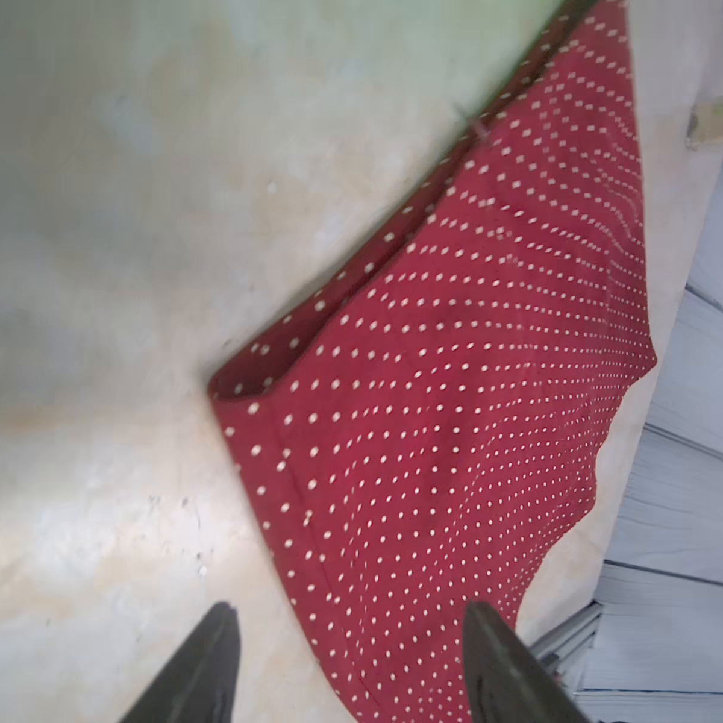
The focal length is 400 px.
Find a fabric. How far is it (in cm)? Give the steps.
Pixel: (416, 410)
Edge pixels: (300, 621), (628, 47)
Size in the image = sqrt((628 - 300)^2 + (621 - 47)^2) = 661 px
True size ≈ 38.8 cm
Depth = focal length * true size / size in the image = 400 * 38.8 / 661 = 23.5 cm
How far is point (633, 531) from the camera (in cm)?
62.5
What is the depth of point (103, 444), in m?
0.130
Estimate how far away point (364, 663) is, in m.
0.232
